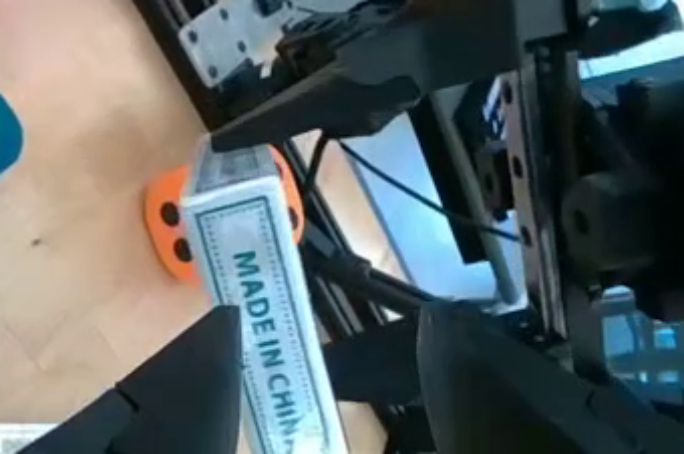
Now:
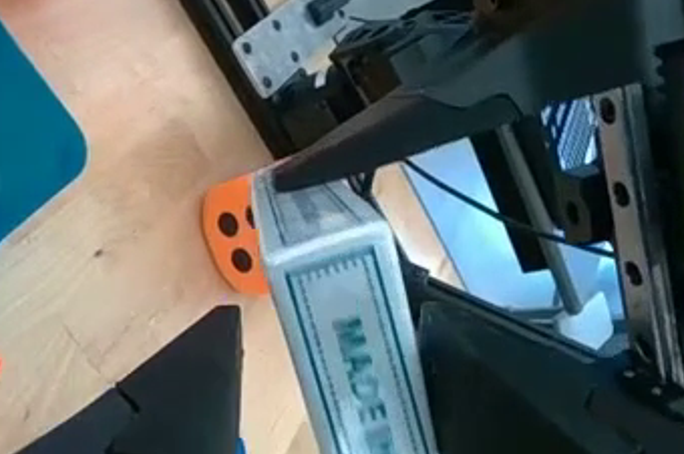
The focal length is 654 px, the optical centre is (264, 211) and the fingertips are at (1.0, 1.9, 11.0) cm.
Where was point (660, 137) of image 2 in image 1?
[548, 118]
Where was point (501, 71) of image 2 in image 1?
[404, 55]
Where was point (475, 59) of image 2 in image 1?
[383, 44]
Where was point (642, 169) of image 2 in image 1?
[533, 145]
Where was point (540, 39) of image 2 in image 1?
[436, 29]
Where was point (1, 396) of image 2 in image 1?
out of view
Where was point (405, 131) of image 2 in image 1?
[322, 105]
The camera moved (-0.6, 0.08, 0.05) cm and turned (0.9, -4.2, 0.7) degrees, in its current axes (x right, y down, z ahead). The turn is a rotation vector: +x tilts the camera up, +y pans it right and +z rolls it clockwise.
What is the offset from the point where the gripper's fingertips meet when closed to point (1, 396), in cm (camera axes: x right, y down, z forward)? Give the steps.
In image 1: out of view, so can't triangulate
Estimated depth ≈ 32.1 cm
Right of the camera ≈ -13.0 cm
Down from the camera ≈ 9.2 cm
From the fingertips = (right, down, depth) − fingertips = (-13.0, 9.2, 32.1) − (1.0, 1.9, 11.0) = (-14.0, 7.3, 21.1) cm
Between the fingers? no
